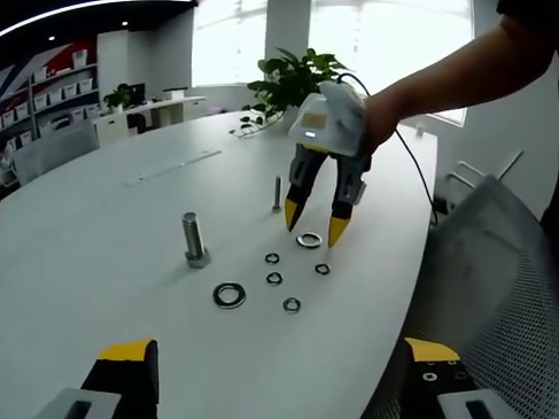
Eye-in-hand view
**Estimate depth: point (x=226, y=405).**
Roughly 14.0cm from the viewpoint.

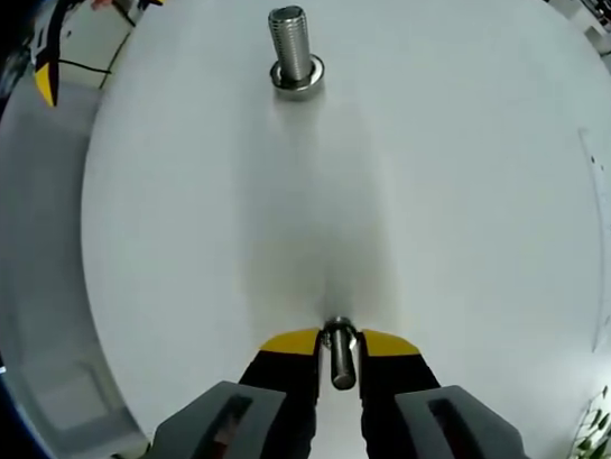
**Estimate depth: the small bolt near (x=342, y=367).**
Roughly 8.4cm from the viewpoint.

